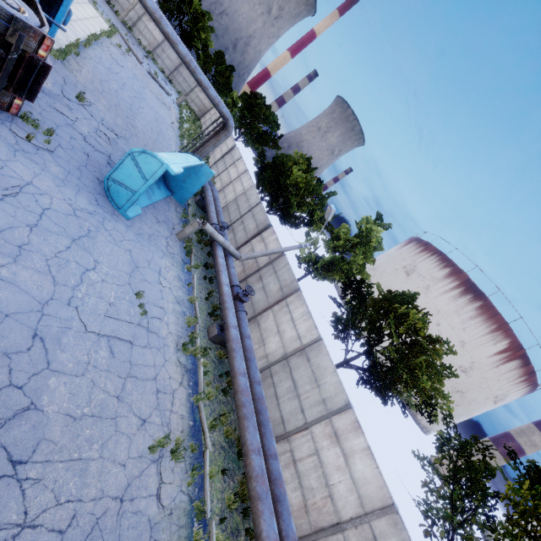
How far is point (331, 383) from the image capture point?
10641mm

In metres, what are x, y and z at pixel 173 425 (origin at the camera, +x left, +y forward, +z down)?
(2.68, 7.50, 4.30)

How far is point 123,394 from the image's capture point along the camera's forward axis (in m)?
6.75

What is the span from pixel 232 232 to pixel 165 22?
465 inches

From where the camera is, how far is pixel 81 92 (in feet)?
41.5

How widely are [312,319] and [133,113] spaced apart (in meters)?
17.9

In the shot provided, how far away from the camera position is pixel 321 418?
398 inches

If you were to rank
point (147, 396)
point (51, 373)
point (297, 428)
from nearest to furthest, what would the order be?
point (51, 373)
point (147, 396)
point (297, 428)

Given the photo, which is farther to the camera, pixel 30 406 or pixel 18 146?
pixel 18 146

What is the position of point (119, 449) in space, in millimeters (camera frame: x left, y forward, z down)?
(3332, 5973, 3948)

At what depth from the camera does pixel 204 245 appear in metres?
16.2

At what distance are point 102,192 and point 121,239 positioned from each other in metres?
2.27

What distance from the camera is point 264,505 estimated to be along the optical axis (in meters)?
7.03

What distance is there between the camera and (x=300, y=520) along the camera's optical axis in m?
8.91

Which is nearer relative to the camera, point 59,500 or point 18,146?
point 59,500

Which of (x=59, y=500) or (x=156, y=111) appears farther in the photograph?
(x=156, y=111)

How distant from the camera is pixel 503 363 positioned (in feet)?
213

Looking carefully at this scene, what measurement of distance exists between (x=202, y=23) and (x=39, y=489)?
50.4 metres

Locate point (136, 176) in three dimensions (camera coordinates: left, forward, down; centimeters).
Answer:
(506, 1022, -356)

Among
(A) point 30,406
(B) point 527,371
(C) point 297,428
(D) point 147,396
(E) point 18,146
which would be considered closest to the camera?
(A) point 30,406

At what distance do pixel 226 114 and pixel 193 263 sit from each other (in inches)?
397

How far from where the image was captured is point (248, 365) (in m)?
10.6

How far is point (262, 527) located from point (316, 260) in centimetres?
1632
